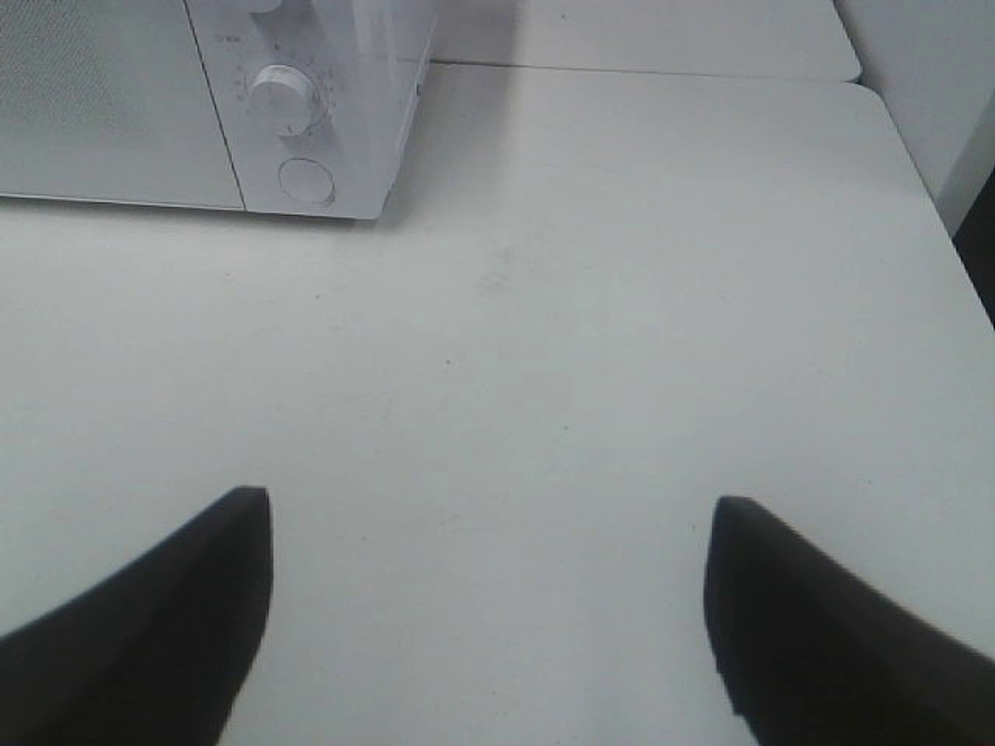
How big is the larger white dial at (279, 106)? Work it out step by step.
Real span ~ 3.8 cm
Opposite edges: (262, 123), (309, 77)
Span in pixels = sqrt((309 - 262)**2 + (123 - 77)**2) = 66 px
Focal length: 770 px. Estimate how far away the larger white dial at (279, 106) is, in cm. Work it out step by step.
Distance = focal length * real span / span in pixels = 770 * 3.8 / 66 = 44.3 cm
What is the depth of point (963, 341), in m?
0.472
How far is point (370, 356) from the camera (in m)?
0.461
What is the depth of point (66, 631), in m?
0.076
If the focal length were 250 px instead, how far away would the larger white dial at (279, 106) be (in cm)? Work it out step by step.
Distance = focal length * real span / span in pixels = 250 * 3.8 / 66 = 14.4 cm
